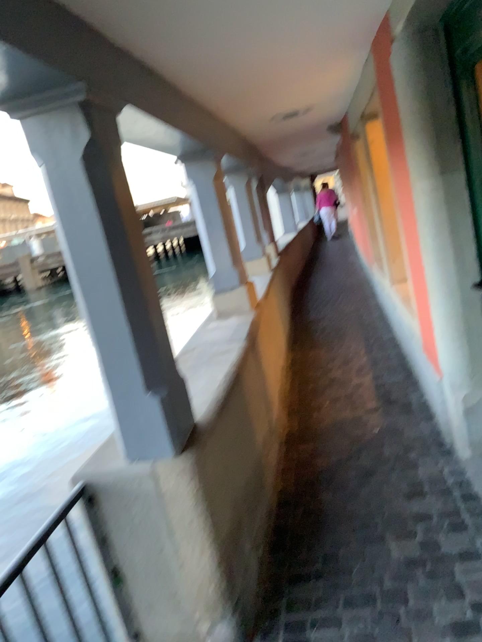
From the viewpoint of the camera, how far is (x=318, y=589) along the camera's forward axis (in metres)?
2.00

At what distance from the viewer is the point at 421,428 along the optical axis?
2953 mm

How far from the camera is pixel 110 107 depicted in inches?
64.3

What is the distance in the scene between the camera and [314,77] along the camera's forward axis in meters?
3.47

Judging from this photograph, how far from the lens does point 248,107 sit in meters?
3.65

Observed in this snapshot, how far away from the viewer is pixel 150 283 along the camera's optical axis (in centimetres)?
170

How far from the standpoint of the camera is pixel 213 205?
3711mm

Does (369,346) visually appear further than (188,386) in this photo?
Yes

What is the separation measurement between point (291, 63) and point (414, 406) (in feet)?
6.93

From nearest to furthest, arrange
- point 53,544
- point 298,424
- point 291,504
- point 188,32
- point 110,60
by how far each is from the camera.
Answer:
point 53,544
point 110,60
point 188,32
point 291,504
point 298,424

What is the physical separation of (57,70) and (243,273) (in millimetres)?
2502

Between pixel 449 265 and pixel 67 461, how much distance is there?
6.02 ft

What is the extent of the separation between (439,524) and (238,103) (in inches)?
103

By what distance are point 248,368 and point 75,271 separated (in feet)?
3.69

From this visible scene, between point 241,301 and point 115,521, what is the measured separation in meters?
2.07

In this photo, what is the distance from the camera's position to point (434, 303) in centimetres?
263

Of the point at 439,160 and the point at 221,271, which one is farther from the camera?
the point at 221,271

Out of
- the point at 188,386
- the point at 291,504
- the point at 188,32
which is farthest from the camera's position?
the point at 291,504

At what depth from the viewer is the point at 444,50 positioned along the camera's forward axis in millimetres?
2180

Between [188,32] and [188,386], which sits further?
[188,386]

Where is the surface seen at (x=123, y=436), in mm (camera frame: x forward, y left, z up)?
(1794, 390, -410)

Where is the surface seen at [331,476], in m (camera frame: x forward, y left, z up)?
(2.71, -0.46, -0.82)

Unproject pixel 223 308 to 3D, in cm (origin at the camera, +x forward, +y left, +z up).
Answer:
(363, 11, 4)
